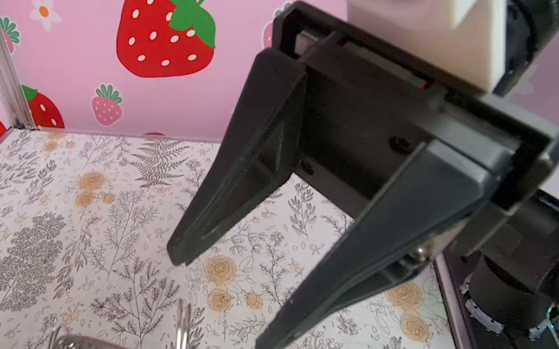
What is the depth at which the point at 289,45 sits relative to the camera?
17.6 cm

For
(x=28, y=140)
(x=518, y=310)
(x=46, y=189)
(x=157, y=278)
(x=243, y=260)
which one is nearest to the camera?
(x=518, y=310)

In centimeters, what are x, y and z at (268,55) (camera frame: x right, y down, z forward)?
(-0.5, -4.1, 15.2)

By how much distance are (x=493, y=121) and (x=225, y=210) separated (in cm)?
9.2

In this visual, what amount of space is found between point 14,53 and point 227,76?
0.420 m

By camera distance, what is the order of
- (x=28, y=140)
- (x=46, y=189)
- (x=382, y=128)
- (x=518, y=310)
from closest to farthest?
(x=382, y=128), (x=518, y=310), (x=46, y=189), (x=28, y=140)

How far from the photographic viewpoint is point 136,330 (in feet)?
1.443

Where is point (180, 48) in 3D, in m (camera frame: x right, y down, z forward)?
(-0.170, -0.198, 0.659)

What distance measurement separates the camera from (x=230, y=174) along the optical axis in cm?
14.5

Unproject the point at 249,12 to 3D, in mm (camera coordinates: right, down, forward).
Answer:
(-50, -232, 618)

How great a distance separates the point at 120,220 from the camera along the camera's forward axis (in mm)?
553

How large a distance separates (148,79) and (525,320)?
1.922ft

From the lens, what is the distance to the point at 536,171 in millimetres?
142

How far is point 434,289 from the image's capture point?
516 millimetres

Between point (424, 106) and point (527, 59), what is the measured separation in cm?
7.7

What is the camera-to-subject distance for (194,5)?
0.613 meters

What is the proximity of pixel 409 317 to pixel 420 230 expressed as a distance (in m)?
0.388

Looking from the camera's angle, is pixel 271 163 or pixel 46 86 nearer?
pixel 271 163

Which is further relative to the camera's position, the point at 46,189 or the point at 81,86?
the point at 81,86

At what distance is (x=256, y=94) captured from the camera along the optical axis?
5.89 inches

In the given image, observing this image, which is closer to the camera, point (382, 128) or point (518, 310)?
point (382, 128)

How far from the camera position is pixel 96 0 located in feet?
2.004

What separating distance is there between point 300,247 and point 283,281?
0.052 metres
